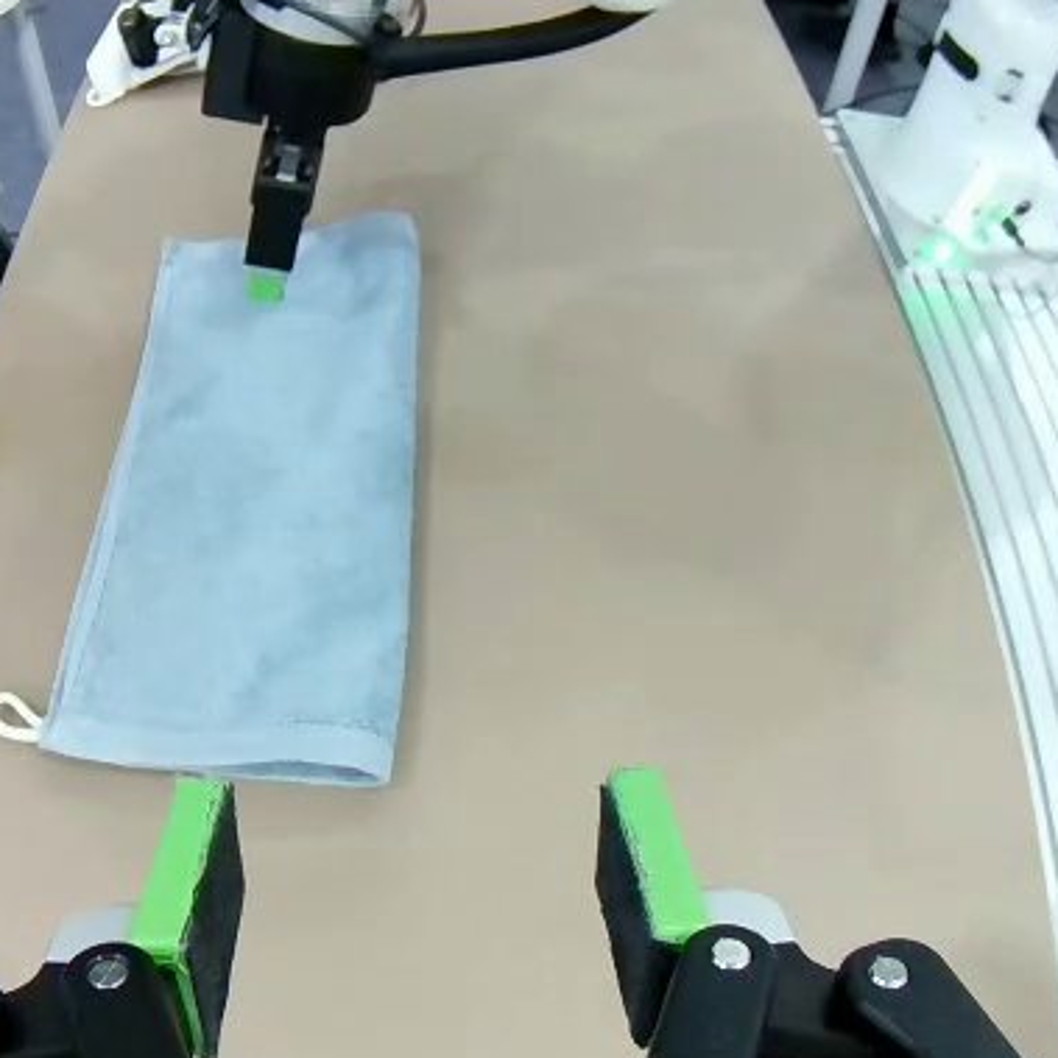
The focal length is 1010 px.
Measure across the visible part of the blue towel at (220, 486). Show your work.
Real size ≈ 16.5 cm
Opposite edges: (114, 475), (411, 506)
Apparent size = √((411 − 114)² + (506 − 475)²) = 299 px
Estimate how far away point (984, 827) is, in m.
0.443
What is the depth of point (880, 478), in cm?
54.8
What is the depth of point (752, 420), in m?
0.567
